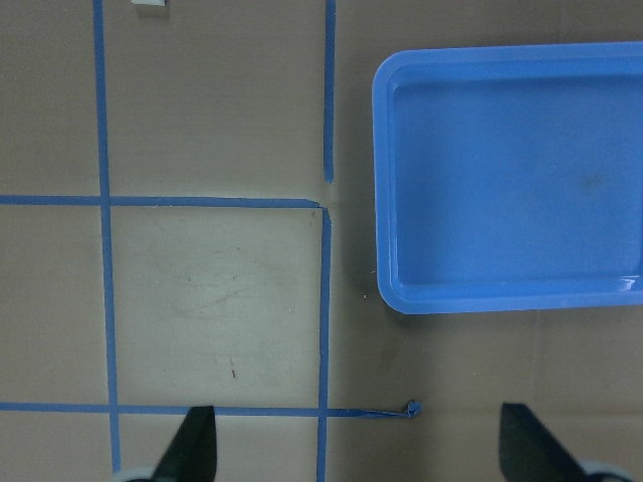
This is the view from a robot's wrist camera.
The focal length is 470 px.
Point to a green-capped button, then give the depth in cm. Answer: not in this picture
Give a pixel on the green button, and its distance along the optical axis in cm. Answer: no green button in this image
Point to the tray, then give the depth in cm. Answer: (512, 181), 50 centimeters
